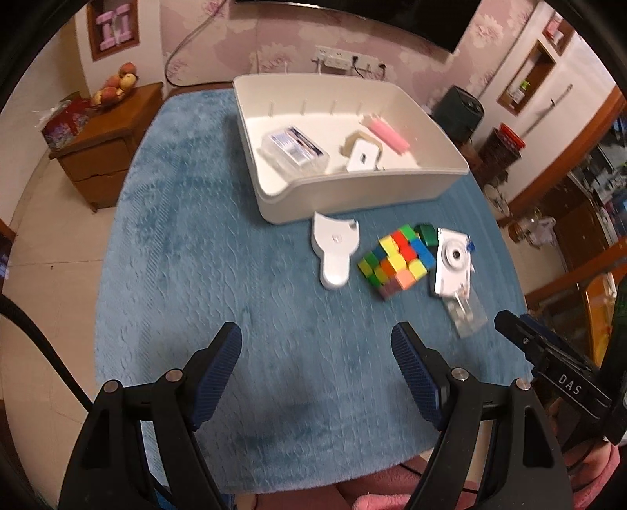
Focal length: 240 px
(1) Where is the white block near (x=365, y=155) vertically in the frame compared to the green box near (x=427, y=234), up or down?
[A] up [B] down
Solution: [A]
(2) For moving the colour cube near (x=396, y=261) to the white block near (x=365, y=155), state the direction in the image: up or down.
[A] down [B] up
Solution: [B]
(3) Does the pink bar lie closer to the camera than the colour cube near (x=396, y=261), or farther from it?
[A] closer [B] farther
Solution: [B]
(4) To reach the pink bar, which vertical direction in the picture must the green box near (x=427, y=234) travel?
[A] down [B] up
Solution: [B]
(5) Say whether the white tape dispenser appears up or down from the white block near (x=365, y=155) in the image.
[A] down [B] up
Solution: [A]
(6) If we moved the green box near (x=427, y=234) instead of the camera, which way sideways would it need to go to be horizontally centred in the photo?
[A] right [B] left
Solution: [B]
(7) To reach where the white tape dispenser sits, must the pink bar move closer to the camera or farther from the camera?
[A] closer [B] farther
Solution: [A]
